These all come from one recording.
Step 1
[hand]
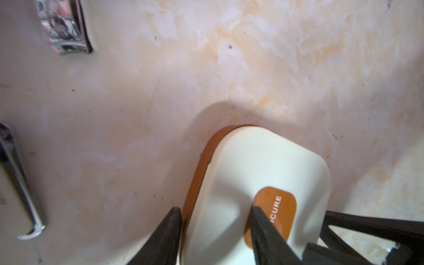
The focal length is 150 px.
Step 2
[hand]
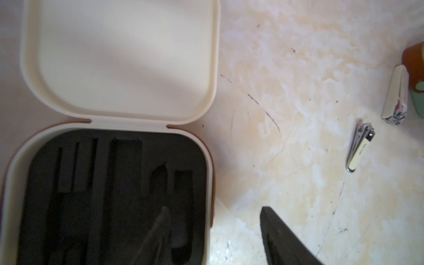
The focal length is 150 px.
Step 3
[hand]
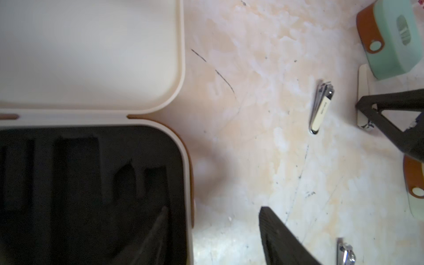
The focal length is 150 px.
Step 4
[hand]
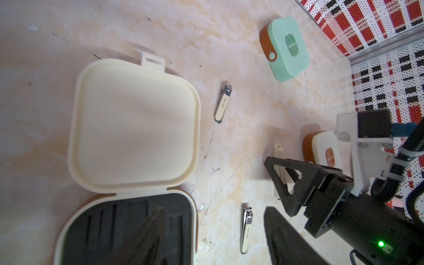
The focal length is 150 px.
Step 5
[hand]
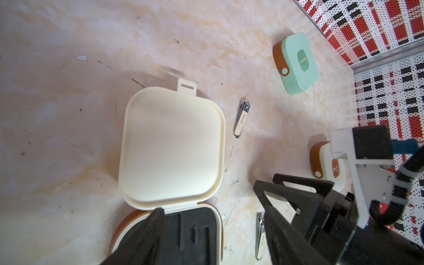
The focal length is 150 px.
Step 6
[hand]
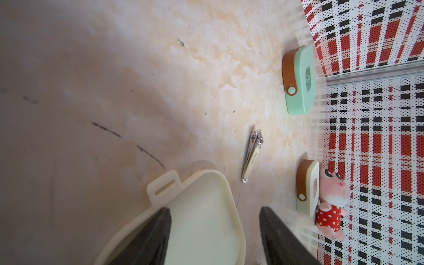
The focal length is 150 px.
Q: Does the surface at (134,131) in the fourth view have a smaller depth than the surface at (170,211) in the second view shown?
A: no
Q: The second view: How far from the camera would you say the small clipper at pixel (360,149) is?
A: 0.166 m
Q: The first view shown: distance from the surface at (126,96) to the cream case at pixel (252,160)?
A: 0.086 m
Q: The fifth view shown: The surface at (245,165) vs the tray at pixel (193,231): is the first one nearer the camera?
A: no
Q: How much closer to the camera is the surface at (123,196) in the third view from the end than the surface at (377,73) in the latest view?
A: 0.448 m
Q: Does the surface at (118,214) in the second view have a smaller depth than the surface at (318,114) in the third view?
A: yes
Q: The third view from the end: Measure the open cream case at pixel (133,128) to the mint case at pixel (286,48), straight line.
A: 0.290 m
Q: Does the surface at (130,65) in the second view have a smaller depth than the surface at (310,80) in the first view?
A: yes
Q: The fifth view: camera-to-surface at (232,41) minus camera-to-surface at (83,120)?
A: 0.110 m
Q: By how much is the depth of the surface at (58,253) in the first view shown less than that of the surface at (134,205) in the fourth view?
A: 0.049 m
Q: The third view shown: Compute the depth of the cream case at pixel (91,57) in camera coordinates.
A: 0.090 m
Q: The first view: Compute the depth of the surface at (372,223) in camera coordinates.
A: 0.117 m
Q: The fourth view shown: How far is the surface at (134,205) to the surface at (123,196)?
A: 0.013 m
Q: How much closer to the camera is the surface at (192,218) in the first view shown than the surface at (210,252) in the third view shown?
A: 0.024 m
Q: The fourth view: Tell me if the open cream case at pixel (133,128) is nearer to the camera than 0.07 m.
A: no
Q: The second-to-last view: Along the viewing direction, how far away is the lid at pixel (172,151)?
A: 0.148 m
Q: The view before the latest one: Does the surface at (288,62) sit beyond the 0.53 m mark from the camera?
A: no
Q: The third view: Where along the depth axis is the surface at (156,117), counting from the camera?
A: 0.102 m
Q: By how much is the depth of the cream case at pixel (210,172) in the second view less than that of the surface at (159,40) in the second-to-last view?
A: 0.061 m
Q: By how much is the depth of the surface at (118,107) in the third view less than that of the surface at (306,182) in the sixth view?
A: 0.220 m
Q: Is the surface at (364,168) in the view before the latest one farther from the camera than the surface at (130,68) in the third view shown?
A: yes
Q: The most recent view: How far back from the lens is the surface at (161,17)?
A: 0.095 m
